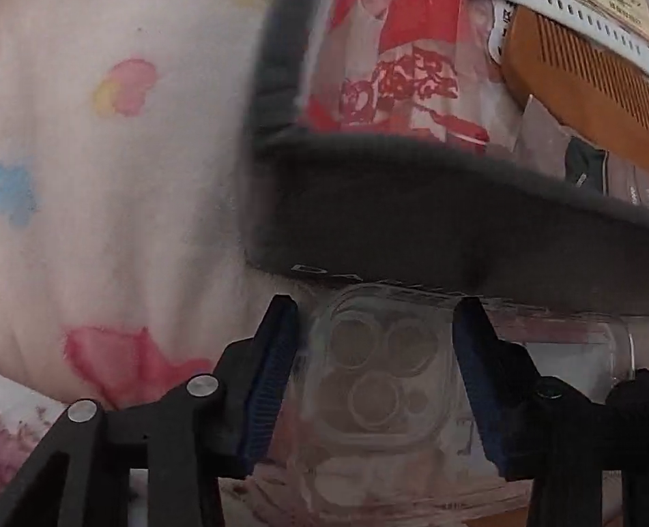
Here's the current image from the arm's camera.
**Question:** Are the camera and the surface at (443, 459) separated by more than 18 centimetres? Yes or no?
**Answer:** no

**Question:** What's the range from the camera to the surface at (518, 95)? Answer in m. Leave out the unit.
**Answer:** 0.106

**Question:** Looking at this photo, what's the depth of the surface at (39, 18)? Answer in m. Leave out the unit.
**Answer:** 0.112

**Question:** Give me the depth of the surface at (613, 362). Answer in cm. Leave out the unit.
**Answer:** 14.9

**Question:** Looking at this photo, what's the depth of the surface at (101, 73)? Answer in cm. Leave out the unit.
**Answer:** 11.9

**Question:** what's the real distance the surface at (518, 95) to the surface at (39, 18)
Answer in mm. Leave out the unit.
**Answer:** 173

